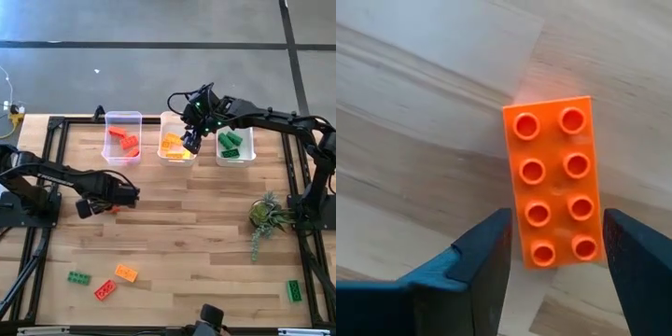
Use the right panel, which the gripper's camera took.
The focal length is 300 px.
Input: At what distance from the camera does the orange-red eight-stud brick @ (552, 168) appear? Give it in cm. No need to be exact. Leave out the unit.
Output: 11
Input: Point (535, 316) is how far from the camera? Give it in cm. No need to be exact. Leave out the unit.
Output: 14
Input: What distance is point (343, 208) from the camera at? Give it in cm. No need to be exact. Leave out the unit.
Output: 13
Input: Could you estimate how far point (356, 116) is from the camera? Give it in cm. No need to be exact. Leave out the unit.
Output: 12
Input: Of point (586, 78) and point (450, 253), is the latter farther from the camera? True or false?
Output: False.
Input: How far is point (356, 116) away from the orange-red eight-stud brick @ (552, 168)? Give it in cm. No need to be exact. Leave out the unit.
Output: 8
